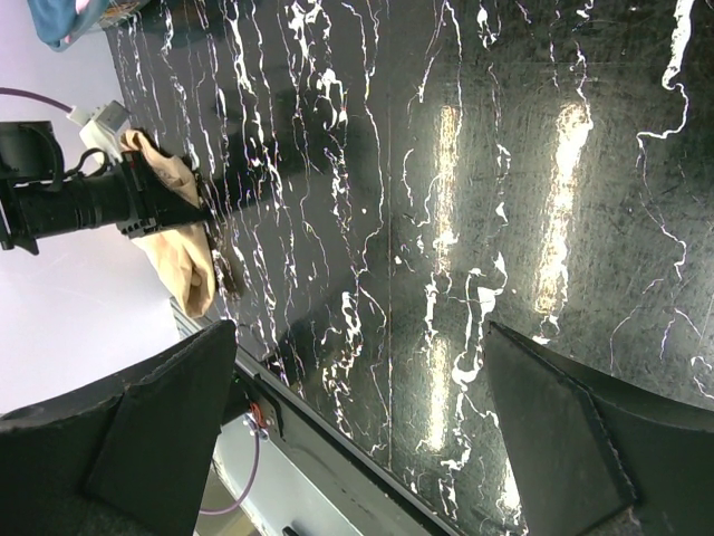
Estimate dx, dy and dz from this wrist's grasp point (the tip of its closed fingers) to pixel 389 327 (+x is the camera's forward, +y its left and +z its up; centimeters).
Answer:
(23.2, -2.7, -2.8)

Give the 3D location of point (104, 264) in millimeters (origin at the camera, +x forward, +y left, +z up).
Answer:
(787, 467, 16)

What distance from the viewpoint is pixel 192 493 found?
11.1 cm

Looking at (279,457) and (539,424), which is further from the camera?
(279,457)

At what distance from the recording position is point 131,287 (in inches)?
32.91

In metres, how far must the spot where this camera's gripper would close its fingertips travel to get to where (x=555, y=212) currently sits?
0.147

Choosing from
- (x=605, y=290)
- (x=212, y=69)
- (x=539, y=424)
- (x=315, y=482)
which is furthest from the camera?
(x=315, y=482)

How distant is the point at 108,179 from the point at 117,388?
481 millimetres

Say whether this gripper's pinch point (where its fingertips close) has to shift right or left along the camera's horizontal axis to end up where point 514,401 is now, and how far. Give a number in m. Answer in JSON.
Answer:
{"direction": "right", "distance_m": 0.043}

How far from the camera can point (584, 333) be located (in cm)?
24.7

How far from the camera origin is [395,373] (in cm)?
39.8

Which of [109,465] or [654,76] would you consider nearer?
[109,465]

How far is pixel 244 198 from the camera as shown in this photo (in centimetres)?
49.9

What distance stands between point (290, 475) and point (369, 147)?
585mm

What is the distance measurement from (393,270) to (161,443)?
269mm

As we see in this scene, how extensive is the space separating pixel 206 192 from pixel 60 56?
33.5cm

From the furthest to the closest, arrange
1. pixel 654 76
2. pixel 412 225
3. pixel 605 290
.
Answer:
pixel 412 225 → pixel 605 290 → pixel 654 76

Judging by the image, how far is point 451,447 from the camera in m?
0.374

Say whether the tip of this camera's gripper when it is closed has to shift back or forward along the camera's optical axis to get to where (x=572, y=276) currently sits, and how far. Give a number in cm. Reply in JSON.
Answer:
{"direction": "forward", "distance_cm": 9.1}

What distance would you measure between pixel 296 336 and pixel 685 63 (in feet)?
1.434

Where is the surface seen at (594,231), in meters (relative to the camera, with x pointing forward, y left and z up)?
(0.224, -0.120, 0.021)

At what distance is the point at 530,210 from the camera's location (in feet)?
0.808

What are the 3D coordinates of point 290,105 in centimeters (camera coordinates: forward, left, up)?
(37.7, 6.1, 14.5)

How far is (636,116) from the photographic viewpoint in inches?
7.59

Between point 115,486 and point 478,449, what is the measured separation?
12.70 inches

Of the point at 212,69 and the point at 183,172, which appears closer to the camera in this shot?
the point at 212,69

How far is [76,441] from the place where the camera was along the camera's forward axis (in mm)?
67
